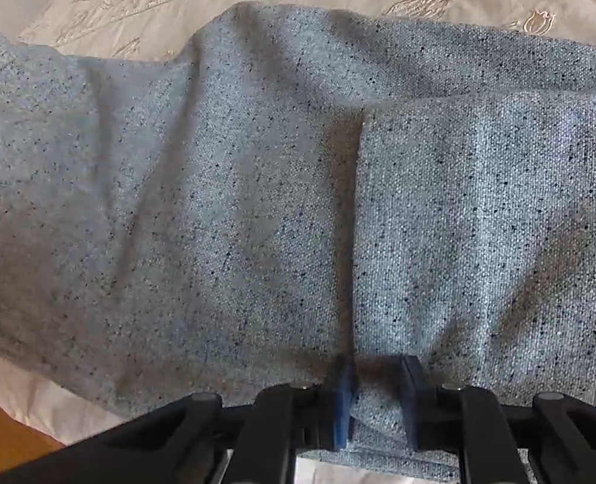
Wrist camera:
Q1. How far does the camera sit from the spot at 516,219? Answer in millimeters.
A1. ~141 millimeters

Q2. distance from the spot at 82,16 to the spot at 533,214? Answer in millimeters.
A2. ~582 millimeters

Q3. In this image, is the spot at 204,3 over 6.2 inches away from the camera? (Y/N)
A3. Y

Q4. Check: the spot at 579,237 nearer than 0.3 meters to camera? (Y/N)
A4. Y

